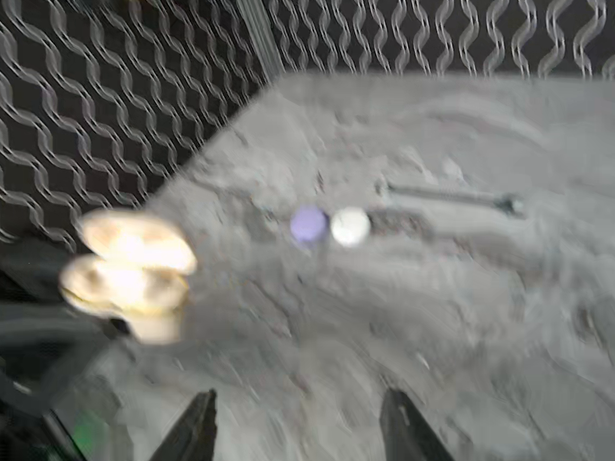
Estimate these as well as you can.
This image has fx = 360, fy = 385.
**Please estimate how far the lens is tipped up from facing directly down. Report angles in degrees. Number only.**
45

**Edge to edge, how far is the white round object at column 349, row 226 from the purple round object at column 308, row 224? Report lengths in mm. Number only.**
12

